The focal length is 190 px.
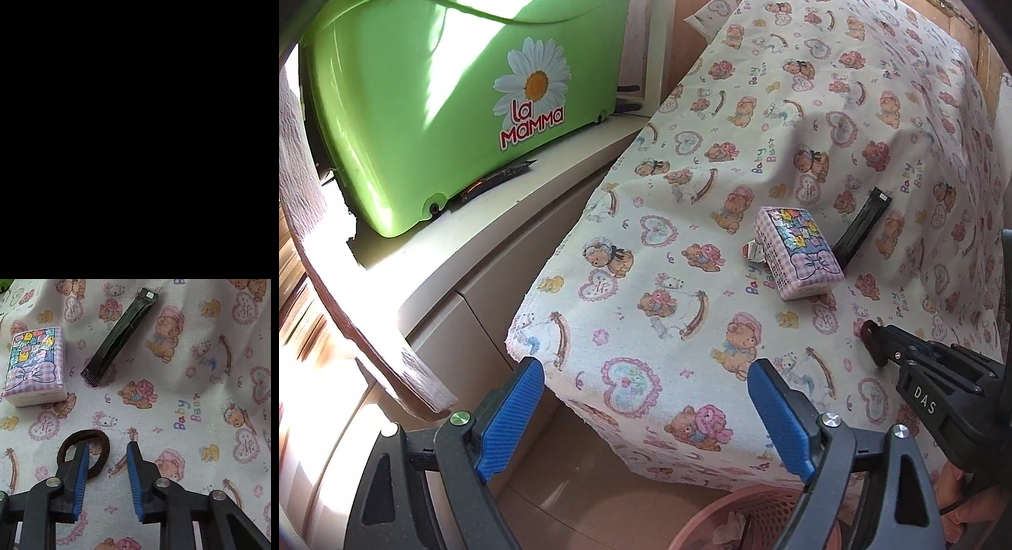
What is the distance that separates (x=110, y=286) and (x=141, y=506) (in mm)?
172

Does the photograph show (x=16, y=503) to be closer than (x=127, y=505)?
Yes

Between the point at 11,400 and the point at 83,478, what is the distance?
9.4cm

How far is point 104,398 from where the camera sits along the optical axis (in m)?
0.162

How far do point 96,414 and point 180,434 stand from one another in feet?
0.234

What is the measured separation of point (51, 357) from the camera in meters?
0.137

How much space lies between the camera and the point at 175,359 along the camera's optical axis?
0.157 m

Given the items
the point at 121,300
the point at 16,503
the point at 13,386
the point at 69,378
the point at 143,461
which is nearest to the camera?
the point at 16,503

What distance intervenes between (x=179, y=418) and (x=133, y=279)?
5.12 inches

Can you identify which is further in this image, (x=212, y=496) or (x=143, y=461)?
(x=143, y=461)

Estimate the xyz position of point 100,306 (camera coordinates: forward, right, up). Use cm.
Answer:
(15.5, -3.1, 10.3)

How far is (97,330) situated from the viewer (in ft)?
0.549

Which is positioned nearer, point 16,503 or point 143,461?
point 16,503

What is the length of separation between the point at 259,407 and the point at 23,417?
0.732ft

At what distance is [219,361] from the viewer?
0.154 meters

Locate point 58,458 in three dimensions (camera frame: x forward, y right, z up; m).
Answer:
(0.121, -0.053, -0.032)

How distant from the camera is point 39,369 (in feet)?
0.429

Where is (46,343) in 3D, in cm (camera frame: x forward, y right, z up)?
(14.2, -7.8, 6.2)

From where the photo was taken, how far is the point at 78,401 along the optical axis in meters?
0.156

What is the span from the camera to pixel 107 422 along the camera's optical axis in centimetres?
14.8

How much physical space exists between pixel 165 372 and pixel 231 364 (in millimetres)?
65

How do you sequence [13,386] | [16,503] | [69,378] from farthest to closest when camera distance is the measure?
[69,378], [13,386], [16,503]

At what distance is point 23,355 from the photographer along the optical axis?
134 millimetres
